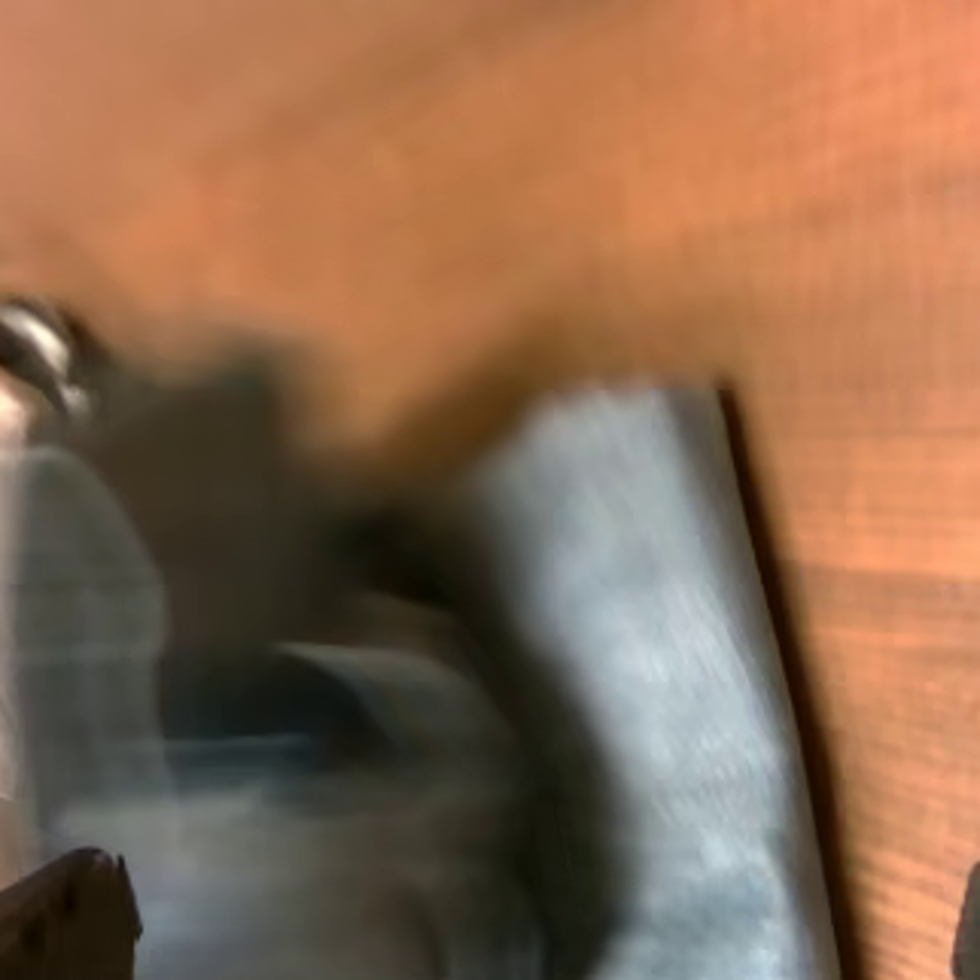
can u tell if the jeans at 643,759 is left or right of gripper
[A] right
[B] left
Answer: [A]
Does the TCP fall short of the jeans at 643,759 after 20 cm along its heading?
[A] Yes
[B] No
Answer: [B]
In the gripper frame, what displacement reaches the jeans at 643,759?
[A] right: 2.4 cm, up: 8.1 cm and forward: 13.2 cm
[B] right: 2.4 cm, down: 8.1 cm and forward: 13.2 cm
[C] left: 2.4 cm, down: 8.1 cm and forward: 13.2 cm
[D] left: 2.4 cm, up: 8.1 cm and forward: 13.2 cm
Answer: [B]
